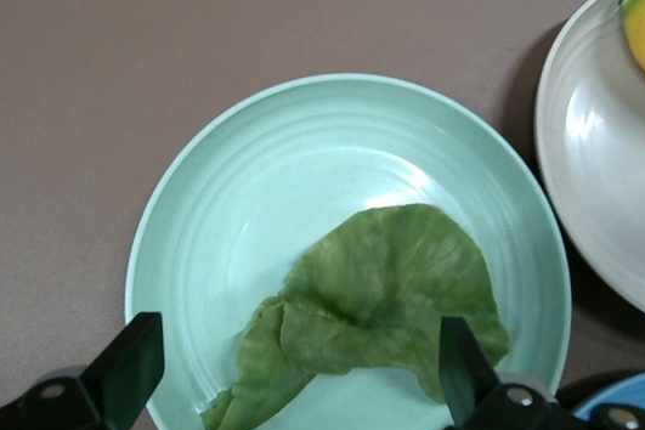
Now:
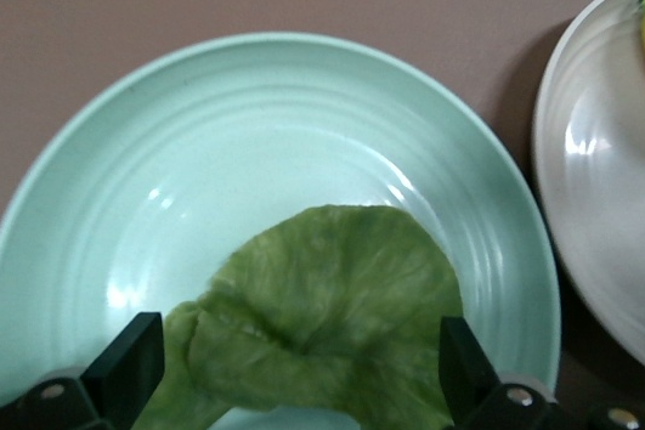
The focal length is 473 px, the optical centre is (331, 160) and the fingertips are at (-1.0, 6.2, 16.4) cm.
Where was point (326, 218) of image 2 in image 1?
[371, 219]
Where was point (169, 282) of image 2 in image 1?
[255, 282]
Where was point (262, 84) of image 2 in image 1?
[308, 116]
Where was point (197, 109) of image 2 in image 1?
[259, 143]
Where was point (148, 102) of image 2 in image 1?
[221, 143]
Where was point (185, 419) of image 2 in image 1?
[282, 386]
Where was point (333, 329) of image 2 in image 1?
[388, 307]
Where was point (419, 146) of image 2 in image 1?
[441, 151]
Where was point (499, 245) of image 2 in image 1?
[515, 226]
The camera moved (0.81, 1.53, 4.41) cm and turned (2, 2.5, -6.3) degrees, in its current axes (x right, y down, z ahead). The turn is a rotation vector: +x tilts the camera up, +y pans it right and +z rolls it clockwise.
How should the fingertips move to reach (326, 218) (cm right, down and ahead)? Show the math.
Same point in image 1: (371, 219)
Lens distortion: small
With the camera's turn undone = (371, 219) rotated by (-2, -2.5, 6.3) degrees = (343, 239)
Shift in y = 239 - 218 = 21 px
Pixels from centre = 239 - 160 = 79 px
Depth = (focal length · move down - pixels from centre · move ahead) / shift = (473 · 1.53 - 79 · 4.41) / 21 = (723.69 - 348.39) / 21 = 375.3 / 21 = 17.9 cm
Right of the camera = (x - centre x) · depth / focal length = (326 - 331) · 17.9 / 473 = -0.2 cm
Down from the camera = (y - centre y) · depth / focal length = (218 - 160) · 17.9 / 473 = 2.2 cm
Offset = (right, down, depth) - fingertips = (-0.2, 2.2, 17.9) - (-1.0, 6.2, 16.4) = (0.8, -4.0, 1.5) cm
If I closed now, would that point be between the fingertips? no
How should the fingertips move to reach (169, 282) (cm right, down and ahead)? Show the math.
Same point in image 1: (255, 282)
Lens distortion: small
With the camera's turn undone = (255, 282) rotated by (-2, -2.5, 6.3) degrees = (219, 290)
Shift in x = 219 - 169 = 50 px
Pixels from centre = 219 - 331 = -112 px
Depth = (focal length · move right - pixels from centre · move ahead) / shift = (473 · 0.81 - (-112) · 4.41) / 50 = (383.13 - (-493.92)) / 50 = 877.05 / 50 = 17.5 cm
Right of the camera = (x - centre x) · depth / focal length = (169 - 331) · 17.5 / 473 = -6.0 cm
Down from the camera = (y - centre y) · depth / focal length = (282 - 160) · 17.5 / 473 = 4.5 cm
Offset = (right, down, depth) - fingertips = (-6.0, 4.5, 17.5) - (-1.0, 6.2, 16.4) = (-5.0, -1.7, 1.1) cm
If I closed now, would that point be between the fingertips? maybe
